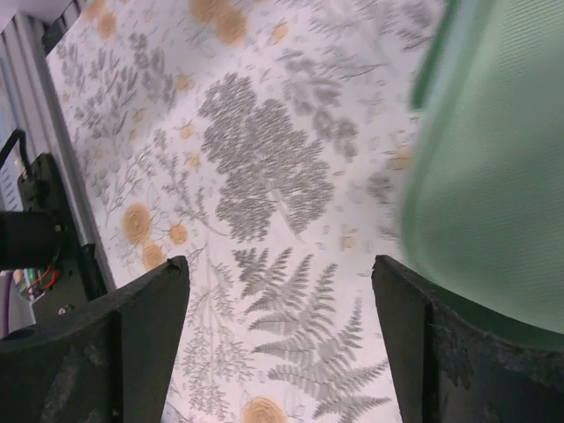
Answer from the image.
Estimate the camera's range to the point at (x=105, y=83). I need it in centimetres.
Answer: Around 40.8 centimetres.
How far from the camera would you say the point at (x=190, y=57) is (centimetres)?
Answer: Around 35.0 centimetres.
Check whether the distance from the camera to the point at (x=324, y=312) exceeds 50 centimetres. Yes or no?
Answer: No.
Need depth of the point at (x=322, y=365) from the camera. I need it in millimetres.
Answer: Around 276 millimetres.
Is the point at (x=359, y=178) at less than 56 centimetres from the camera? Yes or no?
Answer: Yes.
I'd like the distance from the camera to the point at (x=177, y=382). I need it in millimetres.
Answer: Around 341 millimetres.
